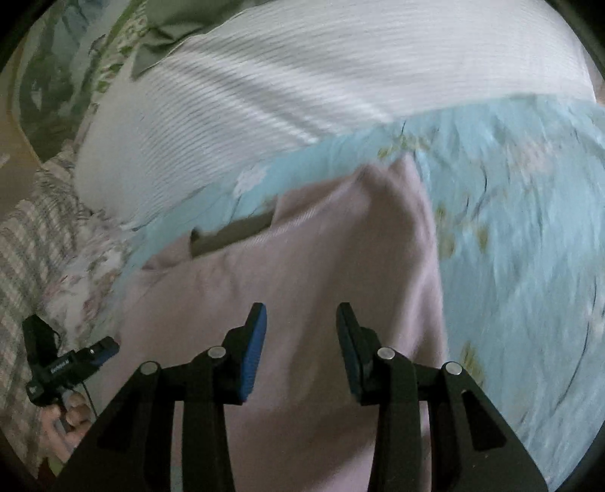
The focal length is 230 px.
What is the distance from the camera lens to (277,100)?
0.978 feet

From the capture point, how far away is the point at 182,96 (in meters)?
0.29

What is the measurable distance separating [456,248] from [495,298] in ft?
0.17

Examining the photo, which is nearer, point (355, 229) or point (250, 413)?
point (250, 413)

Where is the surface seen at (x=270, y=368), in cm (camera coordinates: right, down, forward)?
(-2.4, 9.5, 16.9)

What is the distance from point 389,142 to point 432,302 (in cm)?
21.9

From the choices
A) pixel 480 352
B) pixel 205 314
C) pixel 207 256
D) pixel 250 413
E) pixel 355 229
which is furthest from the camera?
pixel 207 256

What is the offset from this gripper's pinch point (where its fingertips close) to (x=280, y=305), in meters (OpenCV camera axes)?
(-0.018, 0.012, 0.072)

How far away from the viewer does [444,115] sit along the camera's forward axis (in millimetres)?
236

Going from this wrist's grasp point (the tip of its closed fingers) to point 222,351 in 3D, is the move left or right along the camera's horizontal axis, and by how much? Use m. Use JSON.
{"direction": "left", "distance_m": 0.029}

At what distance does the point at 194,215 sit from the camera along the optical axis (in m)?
0.41

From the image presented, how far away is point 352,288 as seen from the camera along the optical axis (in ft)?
0.53

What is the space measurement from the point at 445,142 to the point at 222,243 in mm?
306

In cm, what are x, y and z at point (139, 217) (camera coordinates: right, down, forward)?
(-45.8, -9.2, 54.6)

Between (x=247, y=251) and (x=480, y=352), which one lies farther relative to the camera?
(x=247, y=251)

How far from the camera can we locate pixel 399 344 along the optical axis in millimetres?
113

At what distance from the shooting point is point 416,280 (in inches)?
5.05

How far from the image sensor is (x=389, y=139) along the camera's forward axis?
262 mm

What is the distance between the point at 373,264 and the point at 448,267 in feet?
0.19

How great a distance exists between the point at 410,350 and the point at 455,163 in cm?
18.9

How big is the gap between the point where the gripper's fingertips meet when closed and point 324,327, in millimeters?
45

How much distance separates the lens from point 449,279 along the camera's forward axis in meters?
0.14

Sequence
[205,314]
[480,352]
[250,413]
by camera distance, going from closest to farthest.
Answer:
[480,352], [250,413], [205,314]

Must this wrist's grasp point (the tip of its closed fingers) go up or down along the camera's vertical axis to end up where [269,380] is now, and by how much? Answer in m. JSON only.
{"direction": "down", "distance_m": 0.067}

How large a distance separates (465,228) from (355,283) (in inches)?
3.95

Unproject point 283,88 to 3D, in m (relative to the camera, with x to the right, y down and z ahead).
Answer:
(-0.025, -0.237, 0.283)

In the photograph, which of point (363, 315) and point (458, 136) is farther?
point (458, 136)
